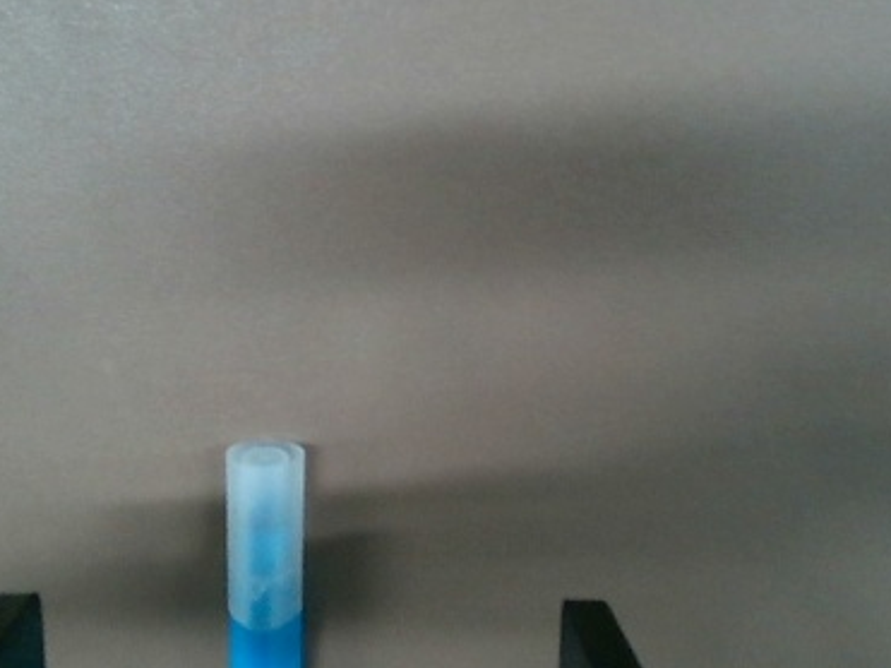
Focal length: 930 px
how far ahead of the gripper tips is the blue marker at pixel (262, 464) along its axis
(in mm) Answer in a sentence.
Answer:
Along where the gripper points, the separation between its tips and the blue marker at pixel (262, 464) is 25 millimetres.
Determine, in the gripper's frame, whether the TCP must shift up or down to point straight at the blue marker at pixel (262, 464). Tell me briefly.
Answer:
The gripper should go up.
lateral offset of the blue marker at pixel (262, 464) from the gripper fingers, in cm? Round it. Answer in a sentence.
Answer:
With respect to the gripper tips, the lateral displacement of the blue marker at pixel (262, 464) is 1 centimetre left.
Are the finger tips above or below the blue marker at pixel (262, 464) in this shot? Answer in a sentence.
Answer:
In the shot, the finger tips are below the blue marker at pixel (262, 464).
